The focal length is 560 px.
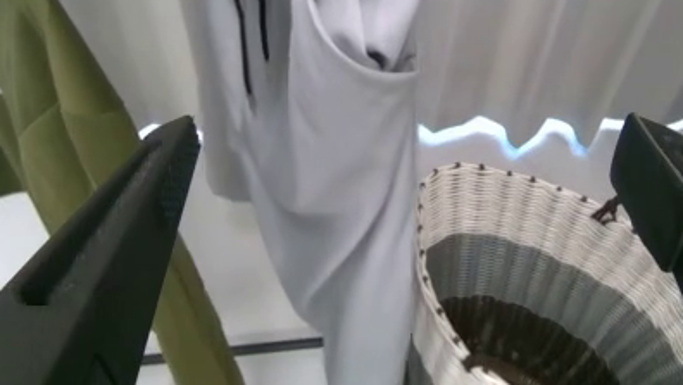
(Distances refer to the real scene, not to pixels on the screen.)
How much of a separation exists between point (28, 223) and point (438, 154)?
982mm

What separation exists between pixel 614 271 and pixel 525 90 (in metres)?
0.680

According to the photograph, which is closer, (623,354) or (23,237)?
(623,354)

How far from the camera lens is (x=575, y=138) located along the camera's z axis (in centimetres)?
155.6

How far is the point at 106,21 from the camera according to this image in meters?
1.135

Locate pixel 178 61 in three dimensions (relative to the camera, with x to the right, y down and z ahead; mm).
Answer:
(-359, -292, 1230)

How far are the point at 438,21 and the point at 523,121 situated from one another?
43.5cm

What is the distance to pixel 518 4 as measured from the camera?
1.175 m

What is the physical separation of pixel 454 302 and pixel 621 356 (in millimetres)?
283

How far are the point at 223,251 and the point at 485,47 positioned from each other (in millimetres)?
753

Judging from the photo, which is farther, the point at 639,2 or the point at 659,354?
the point at 639,2

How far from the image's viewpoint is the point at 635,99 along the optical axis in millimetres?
1444

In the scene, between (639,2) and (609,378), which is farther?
(639,2)

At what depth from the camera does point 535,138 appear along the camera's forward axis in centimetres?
154.5

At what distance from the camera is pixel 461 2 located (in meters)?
1.163

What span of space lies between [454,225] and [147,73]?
2.544 ft

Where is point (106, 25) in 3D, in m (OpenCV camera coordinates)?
(-0.485, -0.346, 1.142)

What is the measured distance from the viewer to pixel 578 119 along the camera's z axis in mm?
1500

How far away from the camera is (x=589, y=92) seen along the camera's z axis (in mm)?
1413

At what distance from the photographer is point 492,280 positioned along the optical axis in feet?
3.249

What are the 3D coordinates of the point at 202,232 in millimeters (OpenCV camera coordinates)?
(-298, 84, 1230)
